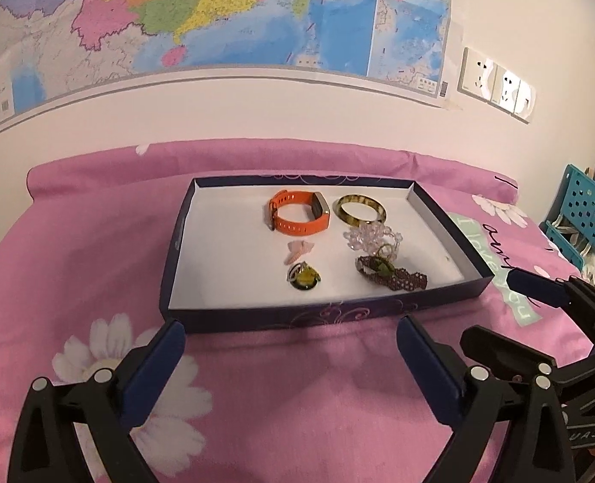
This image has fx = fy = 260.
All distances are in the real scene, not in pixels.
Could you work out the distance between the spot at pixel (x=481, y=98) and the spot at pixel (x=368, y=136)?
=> around 25.6 centimeters
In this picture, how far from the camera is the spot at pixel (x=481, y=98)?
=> around 35.1 centimeters
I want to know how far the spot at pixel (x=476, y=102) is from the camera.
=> around 35.9 centimeters
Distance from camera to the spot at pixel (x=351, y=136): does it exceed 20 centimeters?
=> yes
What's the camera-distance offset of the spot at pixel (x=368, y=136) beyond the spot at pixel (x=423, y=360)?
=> around 30.9 centimeters
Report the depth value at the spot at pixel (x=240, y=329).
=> around 17.8 centimeters
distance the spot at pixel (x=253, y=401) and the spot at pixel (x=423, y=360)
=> around 11.2 centimeters
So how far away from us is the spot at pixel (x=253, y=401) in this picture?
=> around 14.3 centimeters
